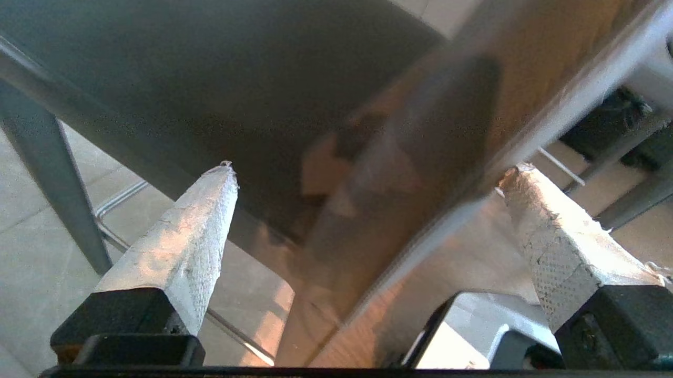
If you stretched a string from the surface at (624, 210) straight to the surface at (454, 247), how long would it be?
405mm
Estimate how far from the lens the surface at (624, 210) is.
754mm
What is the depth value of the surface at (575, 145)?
1418mm
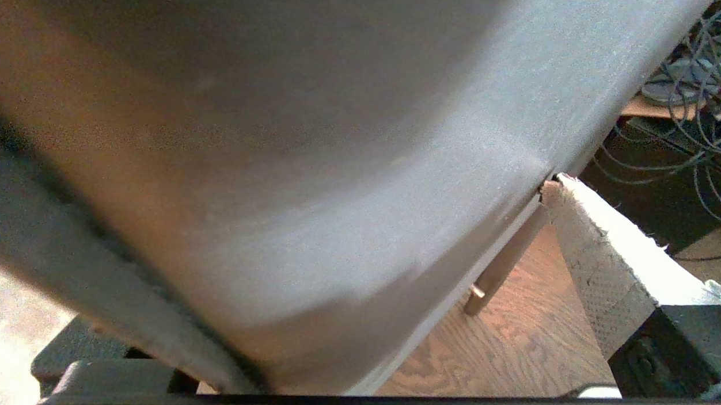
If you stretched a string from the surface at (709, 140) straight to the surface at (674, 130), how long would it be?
63mm
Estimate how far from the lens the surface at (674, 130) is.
697mm
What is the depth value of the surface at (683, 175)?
698mm
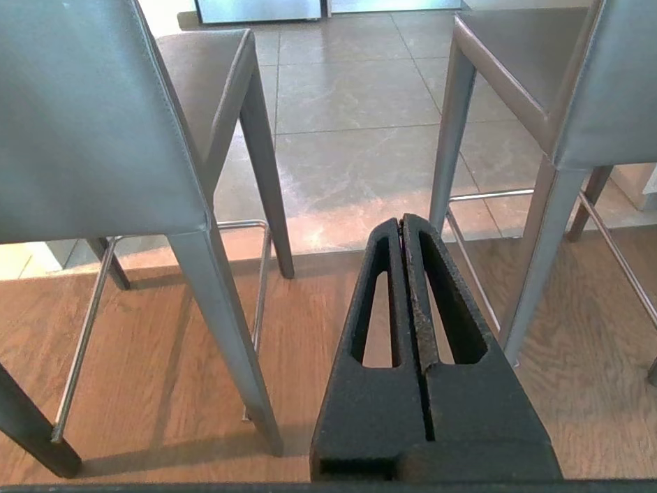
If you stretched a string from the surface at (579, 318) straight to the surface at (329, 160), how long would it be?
852mm
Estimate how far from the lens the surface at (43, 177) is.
371mm
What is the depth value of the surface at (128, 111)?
332mm
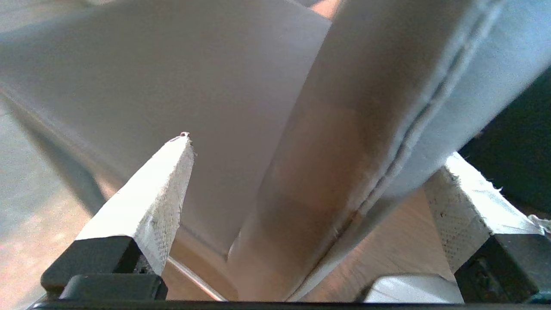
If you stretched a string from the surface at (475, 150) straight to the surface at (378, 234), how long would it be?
374mm
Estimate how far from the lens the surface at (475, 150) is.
803mm
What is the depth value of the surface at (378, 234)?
875mm
